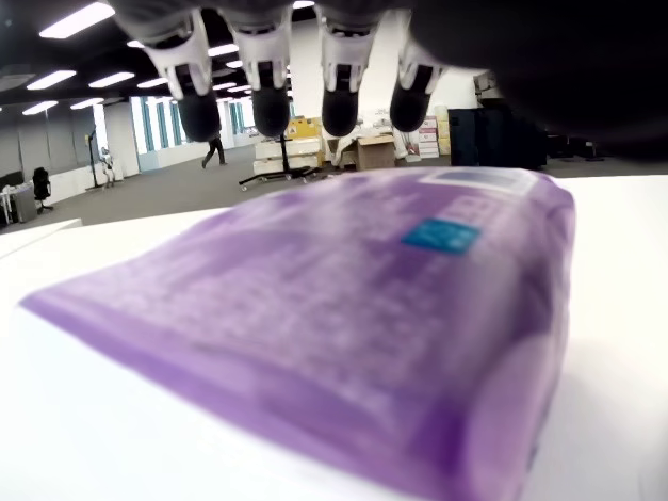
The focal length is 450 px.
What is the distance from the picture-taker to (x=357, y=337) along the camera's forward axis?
0.043 meters

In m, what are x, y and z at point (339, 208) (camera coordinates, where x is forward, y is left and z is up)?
(0.084, -0.001, 0.008)

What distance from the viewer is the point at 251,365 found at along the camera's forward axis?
41 mm

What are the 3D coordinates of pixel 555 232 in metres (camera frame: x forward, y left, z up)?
(0.079, -0.043, 0.003)

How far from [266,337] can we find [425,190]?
0.056 meters

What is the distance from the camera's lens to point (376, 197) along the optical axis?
0.288 feet

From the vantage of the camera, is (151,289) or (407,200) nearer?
(151,289)

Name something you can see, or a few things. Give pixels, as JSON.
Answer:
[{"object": "pack", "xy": [343, 317]}]

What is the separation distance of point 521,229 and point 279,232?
4.1cm

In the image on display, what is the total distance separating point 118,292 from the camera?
61mm

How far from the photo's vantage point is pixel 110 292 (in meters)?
0.061

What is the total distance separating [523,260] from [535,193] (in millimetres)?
37

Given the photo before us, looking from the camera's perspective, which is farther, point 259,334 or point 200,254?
point 200,254

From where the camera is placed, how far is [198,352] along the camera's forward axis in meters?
0.045

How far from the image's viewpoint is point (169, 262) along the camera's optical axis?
6.8 centimetres

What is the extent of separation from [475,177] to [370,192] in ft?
0.091

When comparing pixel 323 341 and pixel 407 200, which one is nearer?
pixel 323 341

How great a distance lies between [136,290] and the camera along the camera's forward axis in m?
0.059
